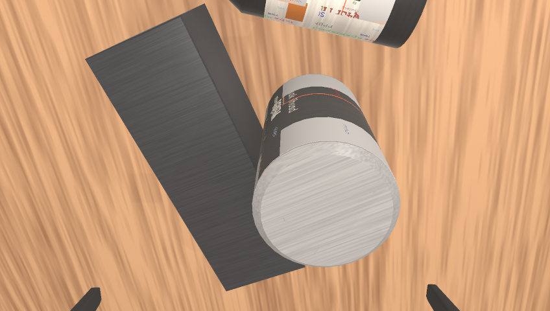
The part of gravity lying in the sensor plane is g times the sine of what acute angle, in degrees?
25
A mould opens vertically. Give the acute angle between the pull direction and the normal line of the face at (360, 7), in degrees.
20
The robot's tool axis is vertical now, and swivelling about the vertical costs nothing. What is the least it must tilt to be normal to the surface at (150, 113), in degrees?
0
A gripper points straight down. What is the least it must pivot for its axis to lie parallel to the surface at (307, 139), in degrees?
0
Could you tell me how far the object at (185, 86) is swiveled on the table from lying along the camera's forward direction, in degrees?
27
